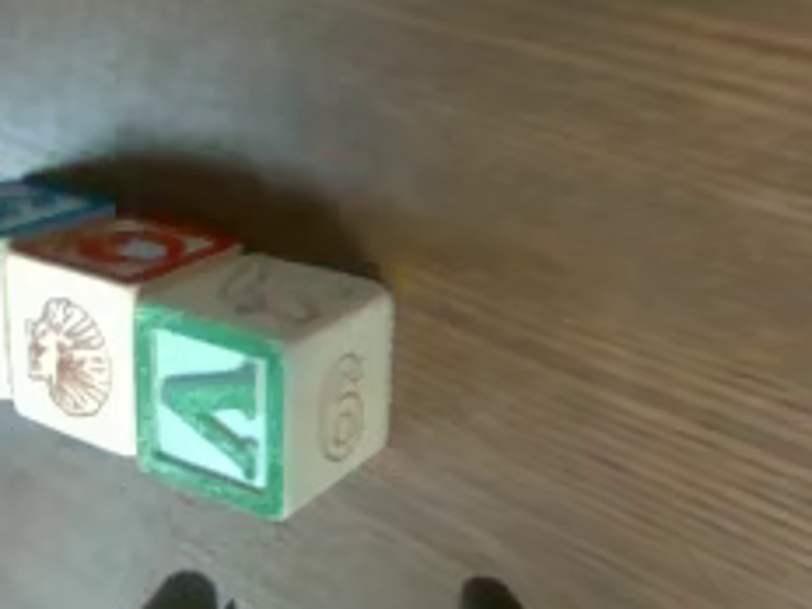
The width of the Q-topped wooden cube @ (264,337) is 4 cm.
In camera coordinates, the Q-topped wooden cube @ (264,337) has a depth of 16 cm.
